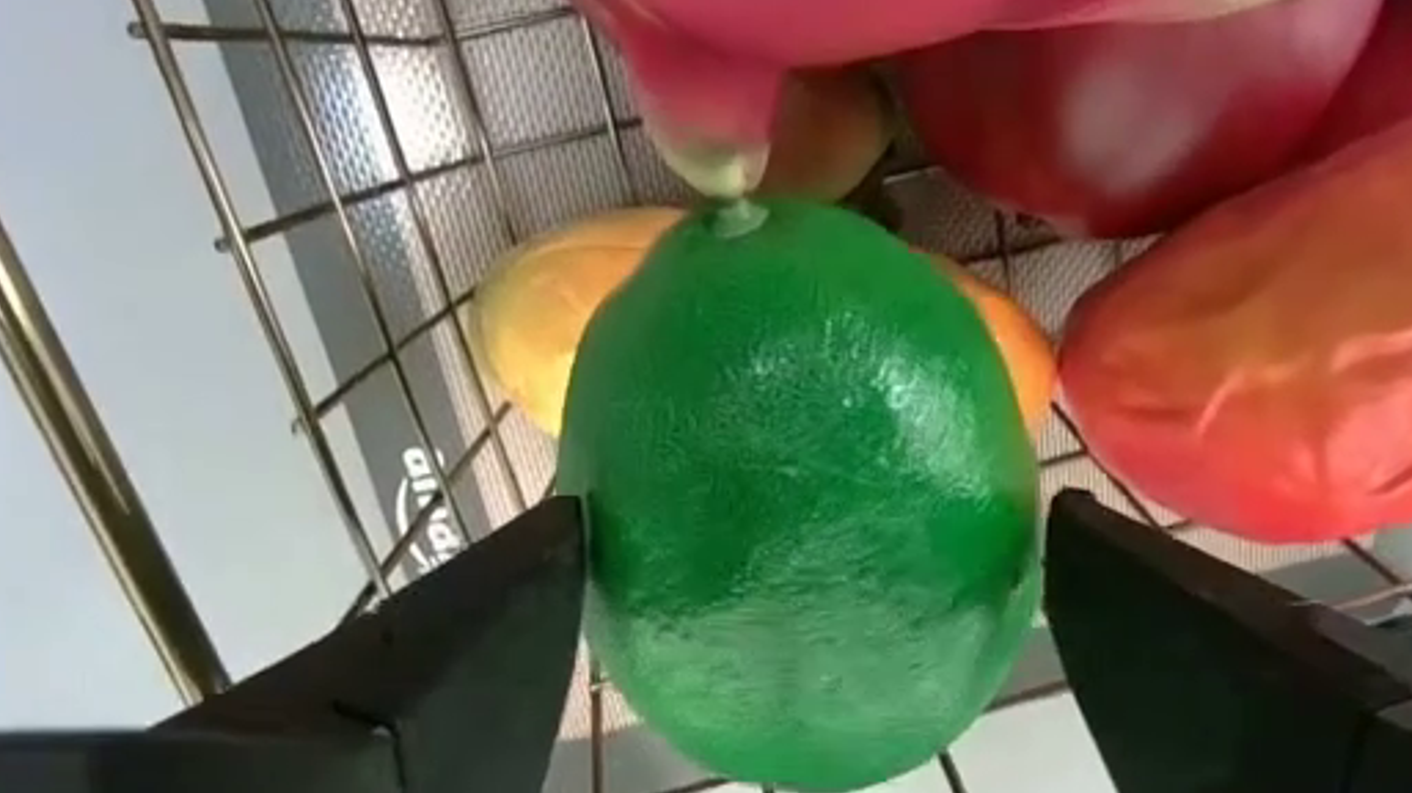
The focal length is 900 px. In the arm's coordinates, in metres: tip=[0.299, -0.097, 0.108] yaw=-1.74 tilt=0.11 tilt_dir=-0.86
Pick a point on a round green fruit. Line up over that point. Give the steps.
Round green fruit: at (796, 494)
Spot straight below the gripper: (836, 541)
Offset right in the image ~ -0.007 m
Offset up in the image ~ 0.011 m
Image right, in the arm's axes = (cos(yaw), sin(yaw)) = (cos(-1.74), sin(-1.74)) = (-0.168, -0.986)
Image up, in the arm's axes = (-sin(yaw), cos(yaw)) = (0.986, -0.168)
Move = offset right * image right + offset up * image up = -0.007 * (-0.168, -0.986) + 0.011 * (0.986, -0.168) = (0.012, 0.005) m
New position = tip + move = (0.299, -0.097) + (0.012, 0.005) = (0.311, -0.092) m
Length of the move = sqrt(0.012**2 + 0.005**2) = 0.013 m
Lined up already (within 0.02 m)? 0.013 < 0.02, so yes
